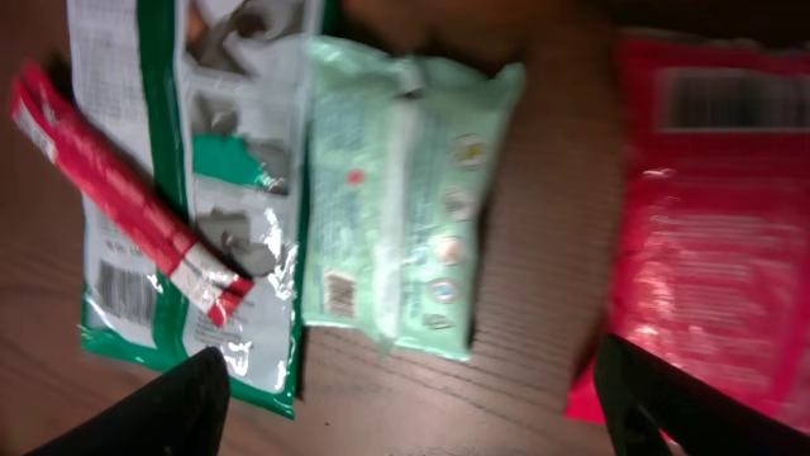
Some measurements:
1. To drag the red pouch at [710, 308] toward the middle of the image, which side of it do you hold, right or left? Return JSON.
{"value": "left"}
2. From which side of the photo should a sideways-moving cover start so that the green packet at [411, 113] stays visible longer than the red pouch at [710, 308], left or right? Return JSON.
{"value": "right"}
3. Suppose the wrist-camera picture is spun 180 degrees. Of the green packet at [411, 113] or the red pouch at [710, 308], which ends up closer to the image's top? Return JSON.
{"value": "the red pouch"}
